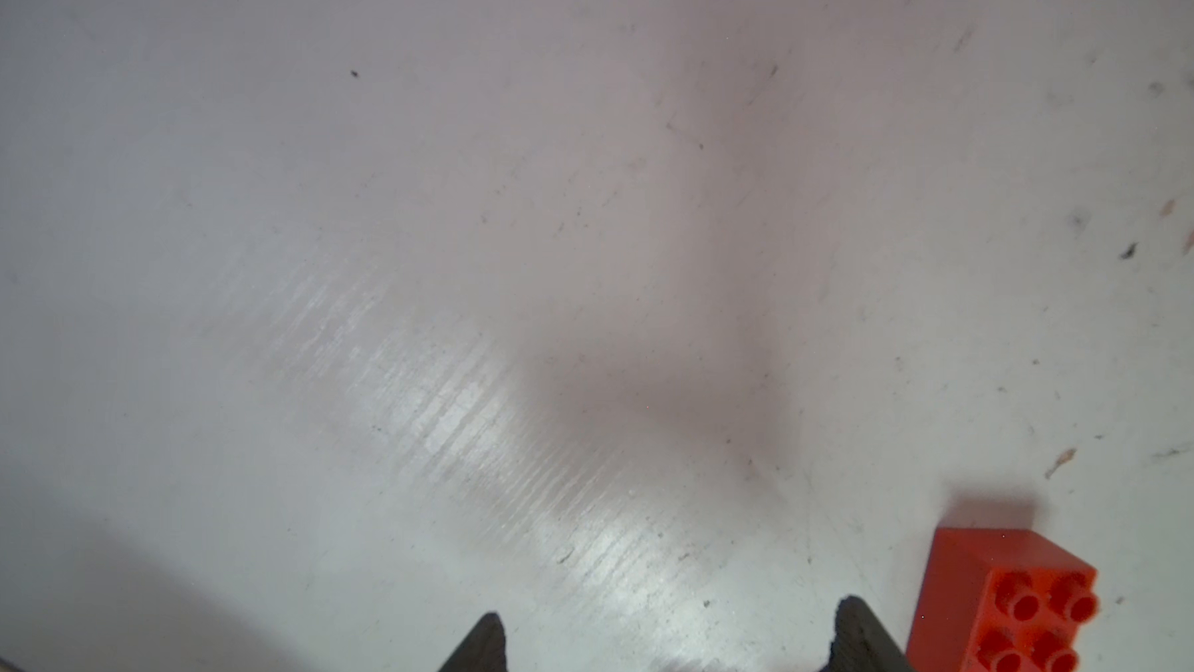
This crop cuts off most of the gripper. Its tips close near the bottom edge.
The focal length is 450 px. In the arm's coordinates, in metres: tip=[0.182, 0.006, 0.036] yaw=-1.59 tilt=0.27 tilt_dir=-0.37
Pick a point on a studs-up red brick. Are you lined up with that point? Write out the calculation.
Studs-up red brick: at (1006, 605)
Where the gripper would land: (616, 556)
Gap right in the image ≈ 0.099 m
Gap up in the image ≈ -0.005 m
Image right, in the arm's axes = (cos(yaw), sin(yaw)) = (cos(-1.59), sin(-1.59)) = (-0.019, -1.000)
Image up, in the arm's axes = (-sin(yaw), cos(yaw)) = (1.000, -0.019)
Move = gap right × image right + gap up × image up = 0.099 × (-0.019, -1.000) + (-0.005) × (1.000, -0.019) = (-0.007, -0.099) m
Goal = tip + move = (0.182, 0.006) + (-0.007, -0.099) = (0.175, -0.093) m
Distance to move = √((-0.007)² + (-0.099)²) = 0.099 m
Lined up (within 0.02 m)? 0.099 ≥ 0.02, so no
